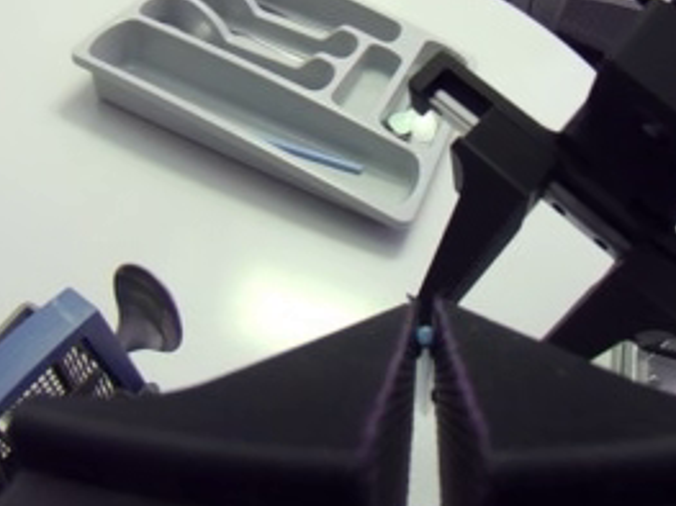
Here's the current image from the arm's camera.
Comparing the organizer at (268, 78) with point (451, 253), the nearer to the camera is point (451, 253).
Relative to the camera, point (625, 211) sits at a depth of 0.174 meters.
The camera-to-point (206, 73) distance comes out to 0.552 meters.
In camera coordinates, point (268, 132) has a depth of 0.559 meters.
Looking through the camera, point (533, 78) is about 0.704 meters away.
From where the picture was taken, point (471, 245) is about 0.184 meters away.
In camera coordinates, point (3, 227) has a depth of 0.441 meters.
